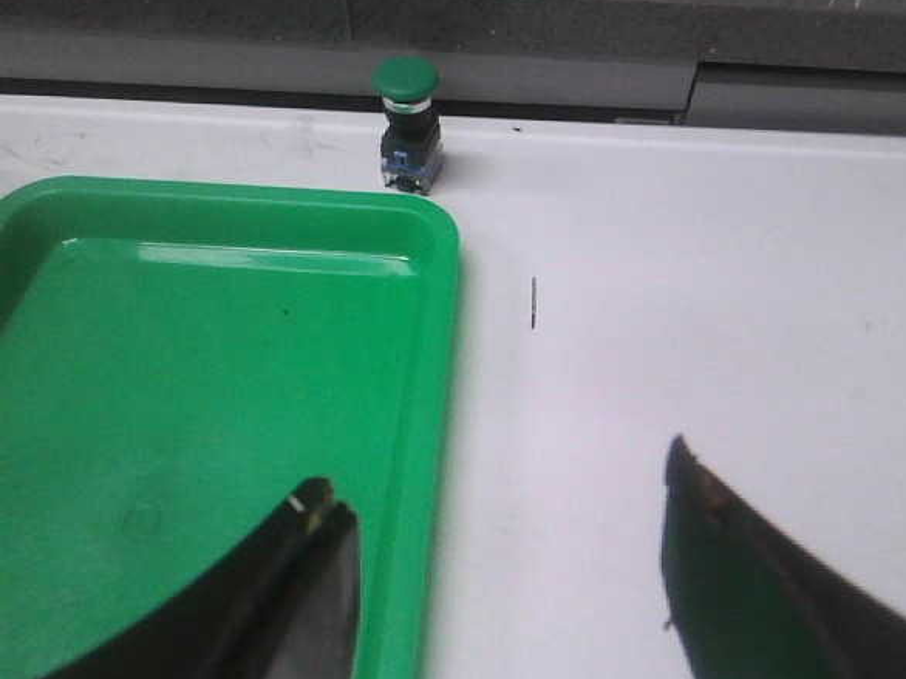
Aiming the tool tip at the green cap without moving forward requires 2.2 inches to the left and 1.8 inches up.
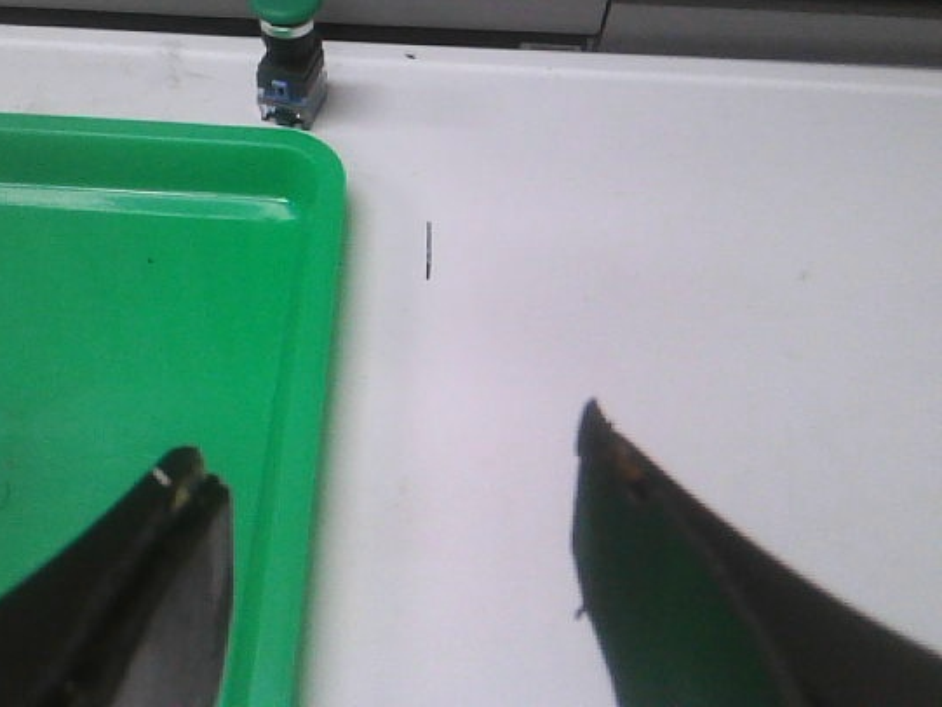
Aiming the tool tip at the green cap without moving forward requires 2.2 inches to the left and 1.8 inches up.
